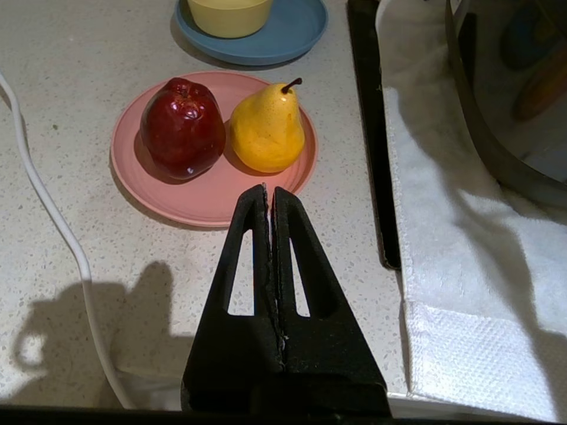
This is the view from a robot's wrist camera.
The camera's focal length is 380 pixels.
How far is the pear from me, looking through this camera? A rough figure will do. Answer: 0.32 m.
How far is the white cloth from me, looking through this camera? A rough figure will do. Answer: 0.32 m.
How far is the pink plate from me, looking through this camera? A rough figure will do. Answer: 0.34 m.
How far is the apple from me, looking through this camera? A rough figure will do. Answer: 0.31 m.
What's the grasp width for the apple? A rough figure will do. Answer: 0.07 m.
Quick one: is the pear under 0.091 m wide? True or false? Answer: True.
